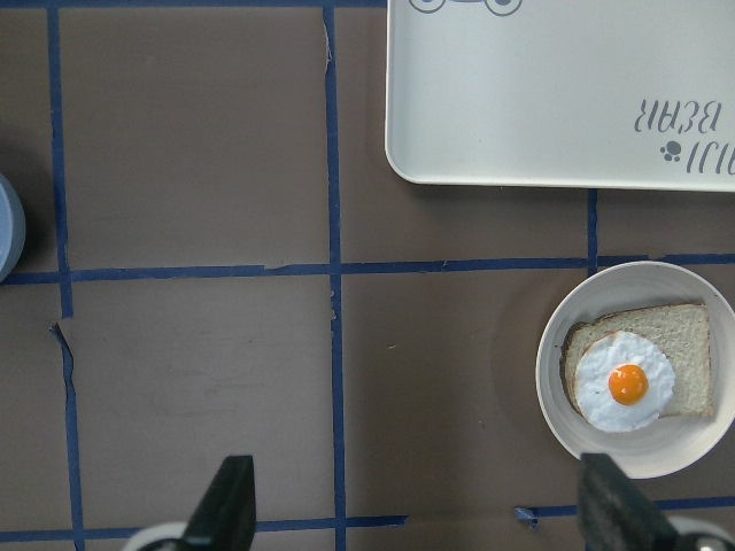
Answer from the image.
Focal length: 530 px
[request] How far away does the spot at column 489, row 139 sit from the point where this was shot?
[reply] Close to 48.4 cm.
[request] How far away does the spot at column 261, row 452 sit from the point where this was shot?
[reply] Close to 48.9 cm.
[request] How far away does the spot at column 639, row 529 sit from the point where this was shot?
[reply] Close to 11.2 cm.
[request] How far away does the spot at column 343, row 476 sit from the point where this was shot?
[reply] Close to 49.5 cm.
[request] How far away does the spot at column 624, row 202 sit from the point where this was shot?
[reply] Close to 49.6 cm.
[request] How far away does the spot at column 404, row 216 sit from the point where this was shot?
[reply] Close to 48.5 cm.
